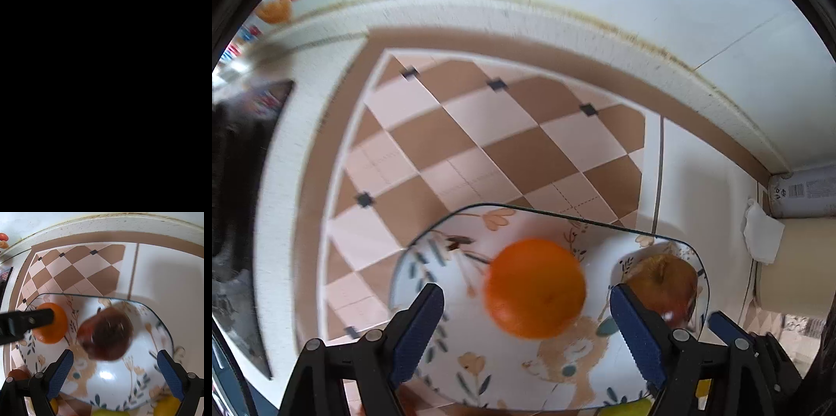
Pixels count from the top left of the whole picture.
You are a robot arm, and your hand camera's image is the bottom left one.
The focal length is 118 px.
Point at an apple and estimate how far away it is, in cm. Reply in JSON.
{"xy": [106, 334], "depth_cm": 10.9}
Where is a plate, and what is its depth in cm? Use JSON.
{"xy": [134, 380], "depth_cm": 15.1}
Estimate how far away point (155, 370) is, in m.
0.142
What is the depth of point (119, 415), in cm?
12.3
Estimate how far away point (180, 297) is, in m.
0.163
